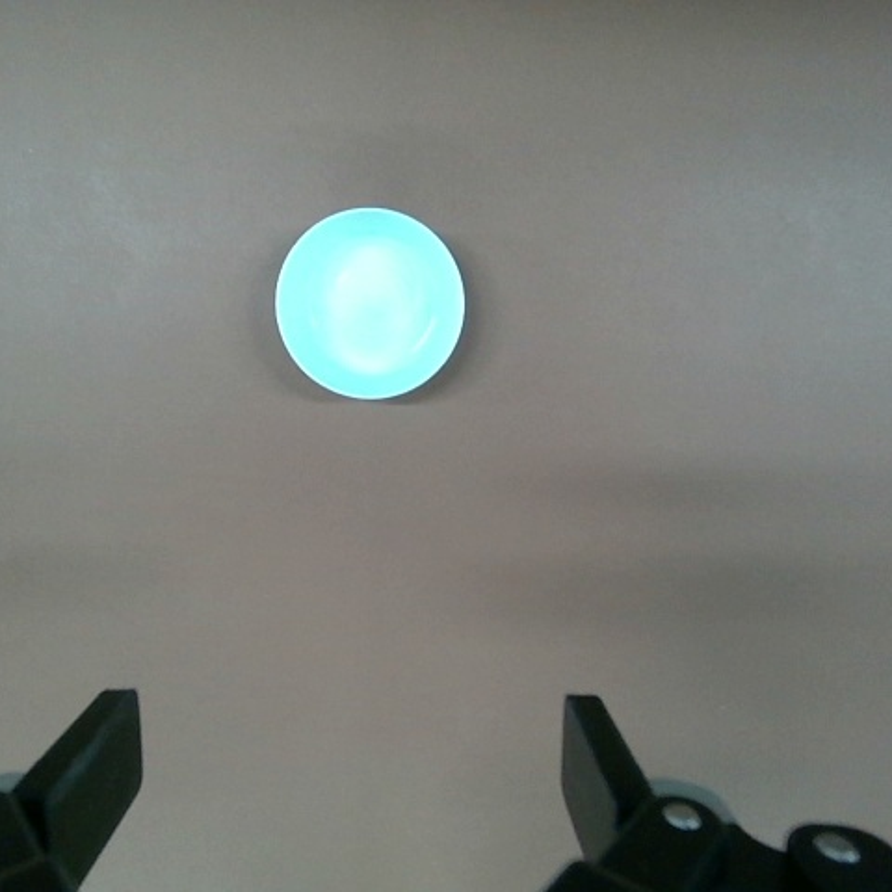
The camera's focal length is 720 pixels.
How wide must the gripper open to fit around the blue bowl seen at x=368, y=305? Maybe 12.4 cm.
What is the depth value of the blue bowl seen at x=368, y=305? The camera is 48.5 cm from the blue bowl seen at x=368, y=305.
